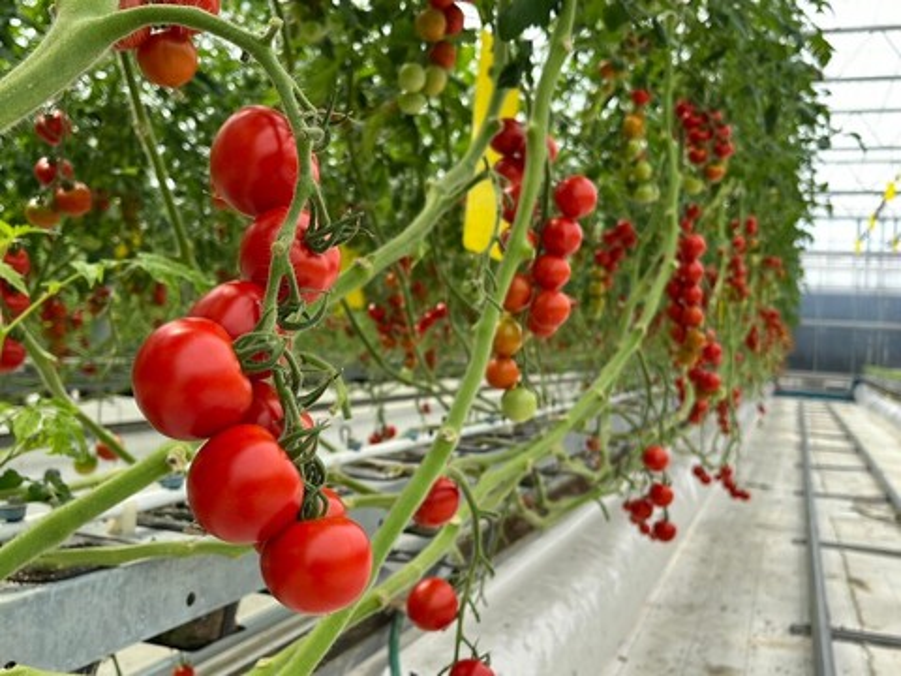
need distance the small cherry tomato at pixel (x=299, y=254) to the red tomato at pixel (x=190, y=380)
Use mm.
It comes to 61 millimetres.
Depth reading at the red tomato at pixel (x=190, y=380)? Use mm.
356 millimetres.
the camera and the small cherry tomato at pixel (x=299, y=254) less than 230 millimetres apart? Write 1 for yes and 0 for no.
0
